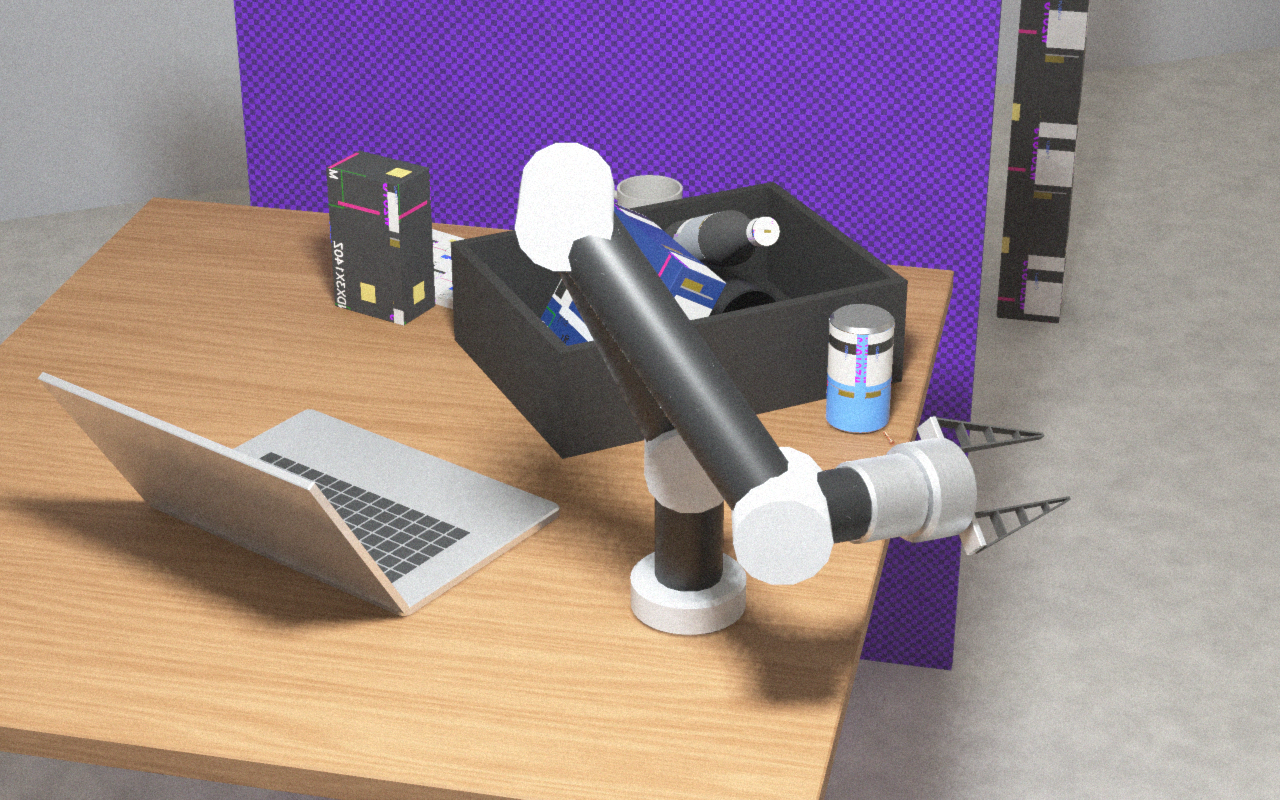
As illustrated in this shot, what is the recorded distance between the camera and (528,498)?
2.311m

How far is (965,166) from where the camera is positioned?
3108 mm

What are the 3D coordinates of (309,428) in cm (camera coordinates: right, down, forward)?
(-34.0, 2.9, 243.7)

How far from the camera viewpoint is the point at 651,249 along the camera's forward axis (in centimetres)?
246.5

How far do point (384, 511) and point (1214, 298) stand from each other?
2.697 m

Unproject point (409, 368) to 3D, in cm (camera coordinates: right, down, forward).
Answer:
(-25.1, -3.4, 258.3)

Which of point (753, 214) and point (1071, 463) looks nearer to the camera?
point (753, 214)

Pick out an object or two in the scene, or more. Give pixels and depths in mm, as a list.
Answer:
- laptop (292, 521): 2087 mm
- bottle (724, 237): 2520 mm

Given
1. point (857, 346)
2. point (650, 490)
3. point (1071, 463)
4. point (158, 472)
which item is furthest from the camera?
point (1071, 463)

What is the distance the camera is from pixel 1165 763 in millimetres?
3273

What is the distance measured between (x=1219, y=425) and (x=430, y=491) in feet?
7.174

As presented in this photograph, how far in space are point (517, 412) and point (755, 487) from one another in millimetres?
626

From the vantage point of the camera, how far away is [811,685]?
2051 mm

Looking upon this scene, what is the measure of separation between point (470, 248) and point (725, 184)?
689 mm

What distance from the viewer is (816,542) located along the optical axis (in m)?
1.899

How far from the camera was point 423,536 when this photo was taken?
2246 mm

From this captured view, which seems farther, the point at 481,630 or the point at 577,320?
the point at 577,320

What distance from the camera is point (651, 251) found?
2464 millimetres
